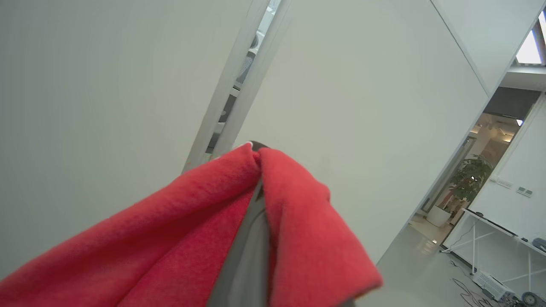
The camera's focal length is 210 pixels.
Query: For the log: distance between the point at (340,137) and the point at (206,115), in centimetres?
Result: about 40.3 centimetres
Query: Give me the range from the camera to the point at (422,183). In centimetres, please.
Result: about 94.5 centimetres
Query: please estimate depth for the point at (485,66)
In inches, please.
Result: about 32.6 inches
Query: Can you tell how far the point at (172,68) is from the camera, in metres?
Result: about 0.408 metres
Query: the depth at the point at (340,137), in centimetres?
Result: about 65.1 centimetres
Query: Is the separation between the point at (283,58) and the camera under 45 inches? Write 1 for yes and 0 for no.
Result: 1
